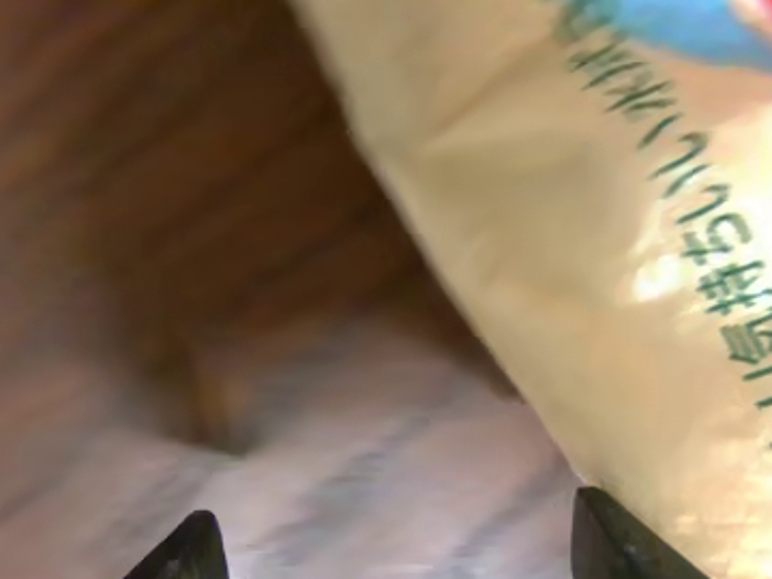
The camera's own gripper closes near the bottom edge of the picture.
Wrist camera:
Query: Quick check: fingertips to the yellow snack bag at x=728, y=181, along the approach axis, how far?
Result: around 0.005 m
Query: Is the gripper currently to the right of the yellow snack bag at x=728, y=181, so that it must move left? Yes or no?
Result: no
